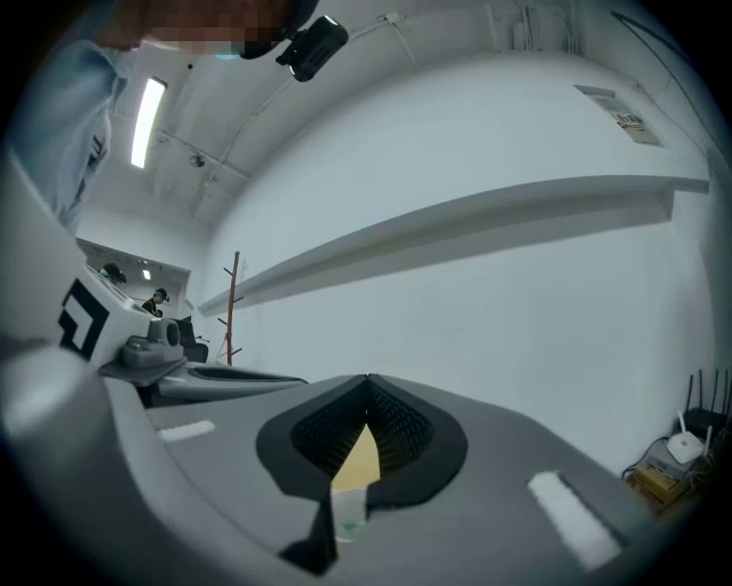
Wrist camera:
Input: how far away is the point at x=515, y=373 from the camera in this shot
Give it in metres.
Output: 0.432
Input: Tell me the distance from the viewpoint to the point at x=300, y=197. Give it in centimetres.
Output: 99.7
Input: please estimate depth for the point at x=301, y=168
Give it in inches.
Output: 43.7
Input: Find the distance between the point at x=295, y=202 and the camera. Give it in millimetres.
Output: 1010
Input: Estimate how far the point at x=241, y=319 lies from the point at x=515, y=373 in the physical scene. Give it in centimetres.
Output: 197.2
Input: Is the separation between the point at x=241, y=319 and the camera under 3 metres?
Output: Yep.
